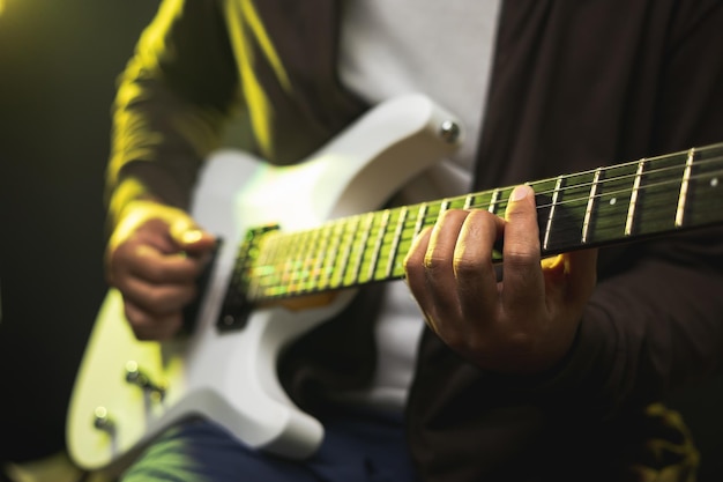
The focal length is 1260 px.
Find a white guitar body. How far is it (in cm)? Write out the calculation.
Location: (254, 348)
Endpoints: (102, 466), (417, 95)
Size in pixels = √((417 - 102)² + (466 - 95)²) = 487 px
Real size ≈ 39.9 cm
Distance = focal length × real size / size in pixels = 1260 × 39.9 / 487 = 103.2 cm
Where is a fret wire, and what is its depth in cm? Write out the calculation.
Location: (684, 187)
Endpoints: (677, 227), (693, 148)
Size in pixels = √((693 - 677)² + (227 - 148)²) = 81 px
Real size ≈ 4.5 cm
Distance = focal length × real size / size in pixels = 1260 × 4.5 / 81 = 70.0 cm
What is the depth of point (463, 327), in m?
0.793
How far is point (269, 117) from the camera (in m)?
1.122
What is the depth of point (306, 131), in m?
1.100
